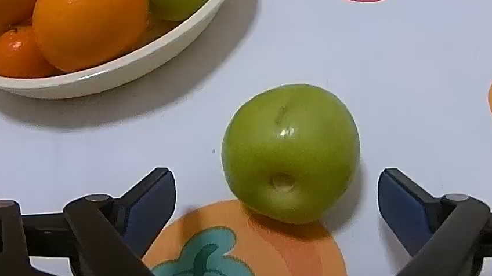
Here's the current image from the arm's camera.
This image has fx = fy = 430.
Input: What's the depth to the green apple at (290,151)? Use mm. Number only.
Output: 146
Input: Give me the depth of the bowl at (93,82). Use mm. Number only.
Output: 188
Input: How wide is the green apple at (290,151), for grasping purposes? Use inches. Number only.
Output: 2.0
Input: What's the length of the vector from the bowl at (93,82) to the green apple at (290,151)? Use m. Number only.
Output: 0.101
